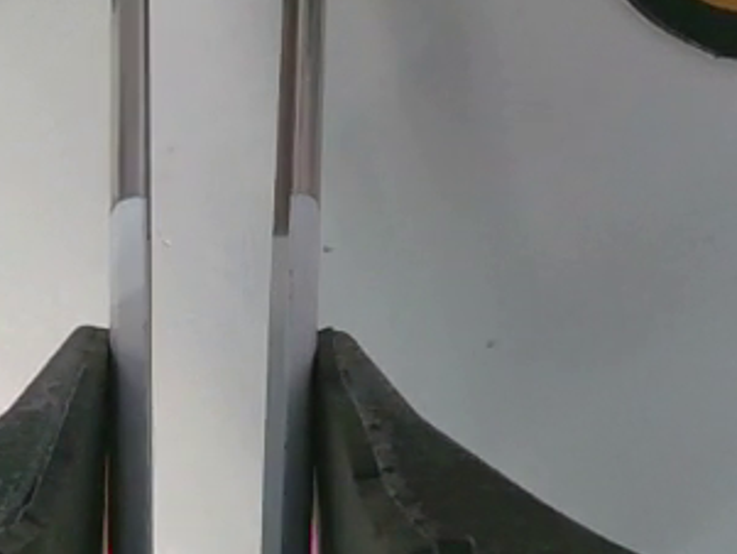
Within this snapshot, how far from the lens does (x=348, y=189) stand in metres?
0.209

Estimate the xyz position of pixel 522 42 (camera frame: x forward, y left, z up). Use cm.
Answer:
(21.1, -3.0, 4.6)

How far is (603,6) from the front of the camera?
212 mm

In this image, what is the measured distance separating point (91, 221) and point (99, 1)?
0.043 meters

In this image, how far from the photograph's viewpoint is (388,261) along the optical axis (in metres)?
0.211

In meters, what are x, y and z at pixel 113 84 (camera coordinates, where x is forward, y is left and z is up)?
(0.201, 0.050, 0.038)

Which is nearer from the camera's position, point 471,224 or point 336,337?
point 336,337

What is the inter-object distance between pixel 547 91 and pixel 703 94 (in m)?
0.031

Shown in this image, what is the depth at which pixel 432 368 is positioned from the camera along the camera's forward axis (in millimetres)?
213

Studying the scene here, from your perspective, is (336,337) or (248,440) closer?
(336,337)

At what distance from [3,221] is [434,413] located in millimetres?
93

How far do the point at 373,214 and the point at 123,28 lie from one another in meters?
0.061

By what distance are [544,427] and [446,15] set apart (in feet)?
0.274

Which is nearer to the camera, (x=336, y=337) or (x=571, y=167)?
(x=336, y=337)

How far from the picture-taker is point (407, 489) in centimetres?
9.2

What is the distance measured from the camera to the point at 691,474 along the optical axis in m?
0.222

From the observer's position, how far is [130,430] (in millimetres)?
133

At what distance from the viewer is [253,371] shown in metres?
0.209

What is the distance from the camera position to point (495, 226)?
0.699 ft

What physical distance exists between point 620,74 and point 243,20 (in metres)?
0.075

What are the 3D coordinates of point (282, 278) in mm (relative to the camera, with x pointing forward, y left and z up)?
(207, 17, 0)
